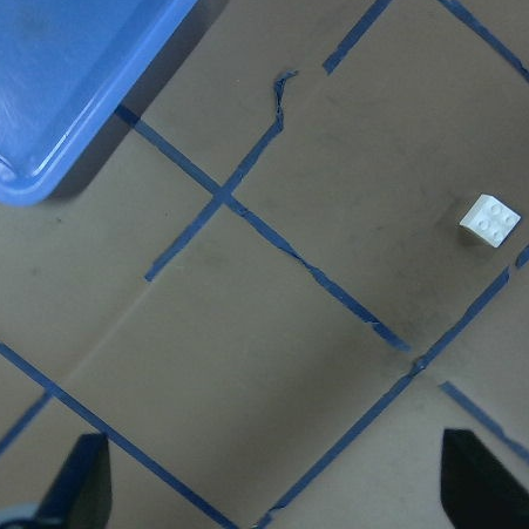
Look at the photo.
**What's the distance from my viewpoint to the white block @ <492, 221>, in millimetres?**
446 millimetres or so.

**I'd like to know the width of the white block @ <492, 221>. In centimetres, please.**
Around 3.6 centimetres across.

